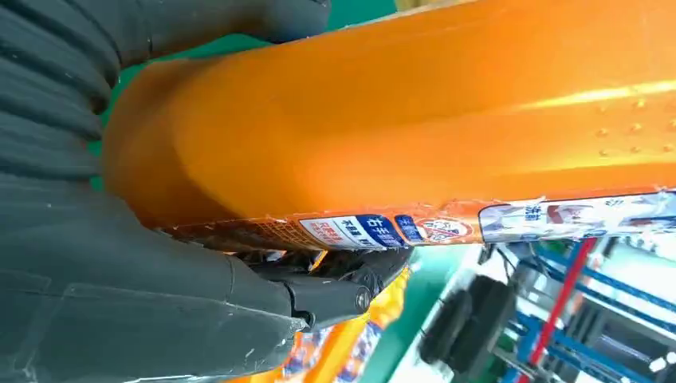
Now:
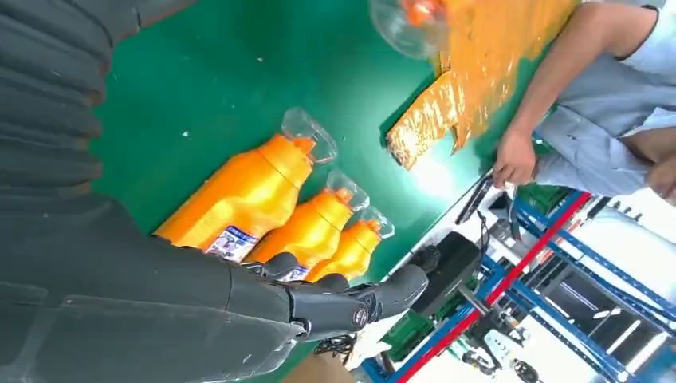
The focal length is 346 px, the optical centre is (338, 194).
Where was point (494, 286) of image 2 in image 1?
[533, 343]
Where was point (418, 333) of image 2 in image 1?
out of view
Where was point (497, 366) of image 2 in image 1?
out of view
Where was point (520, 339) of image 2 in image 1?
out of view
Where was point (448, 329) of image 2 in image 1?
out of view
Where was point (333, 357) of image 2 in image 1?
out of view
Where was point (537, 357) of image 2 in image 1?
out of view
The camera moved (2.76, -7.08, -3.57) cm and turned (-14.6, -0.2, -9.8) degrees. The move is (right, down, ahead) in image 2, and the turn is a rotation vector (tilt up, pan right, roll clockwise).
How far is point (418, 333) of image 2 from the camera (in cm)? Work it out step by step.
In image 1: out of view, so can't triangulate
Estimated depth ~ 245.5 cm
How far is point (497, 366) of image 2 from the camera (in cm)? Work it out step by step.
In image 1: out of view, so can't triangulate
Estimated depth ~ 369.5 cm
